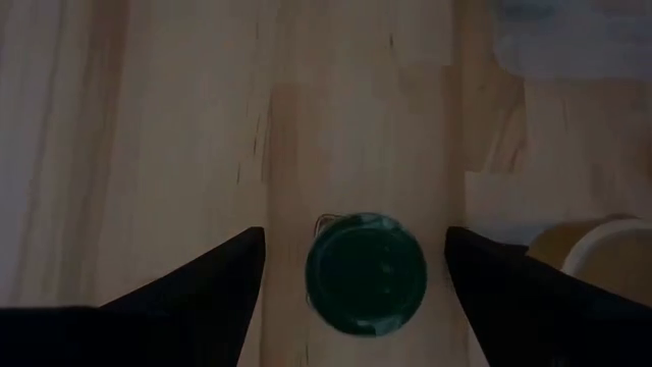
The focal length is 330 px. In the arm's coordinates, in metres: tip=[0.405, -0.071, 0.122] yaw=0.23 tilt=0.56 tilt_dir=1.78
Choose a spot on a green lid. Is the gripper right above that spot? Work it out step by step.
Green lid: pixel (365, 266)
Where the gripper would land: (355, 245)
Offset right in the picture ~ 0.004 m
Offset up in the picture ~ -0.007 m
Picture right, in the arm's axes = (cos(yaw), sin(yaw)) = (cos(0.23), sin(0.23)) = (0.974, 0.228)
Picture up, in the arm's axes = (-sin(yaw), cos(yaw)) = (-0.228, 0.974)
Move = offset right * picture right + offset up * picture up = 0.004 * (0.974, 0.228) + (-0.007) * (-0.228, 0.974) = (0.005, -0.006) m
Goal = tip + move = (0.405, -0.071) + (0.005, -0.006) = (0.410, -0.077) m
Length of the move = sqrt(0.005**2 + (-0.006)**2) = 0.008 m
Lined up (within 0.02 m)? 0.008 < 0.02, so yes
